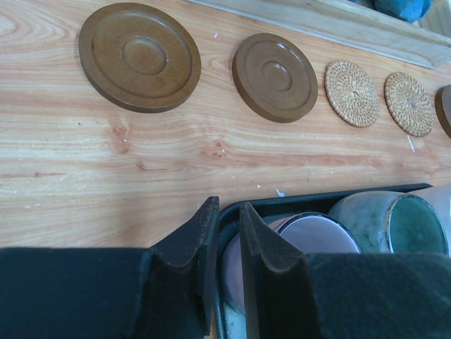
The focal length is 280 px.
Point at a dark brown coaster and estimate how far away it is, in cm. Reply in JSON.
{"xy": [139, 58], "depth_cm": 25.4}
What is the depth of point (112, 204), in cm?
22.2
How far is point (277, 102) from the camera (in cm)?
30.6
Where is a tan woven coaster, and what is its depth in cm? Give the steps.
Position in the image: (351, 92)
Endpoints: (335, 60), (368, 125)
Size in pixels = sqrt((368 - 335)^2 + (125 - 60)^2) = 73 px
True size ≈ 9.8 cm
Depth = focal length * true size / size in pixels = 280 * 9.8 / 73 = 37.6 cm
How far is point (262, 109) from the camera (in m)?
0.295
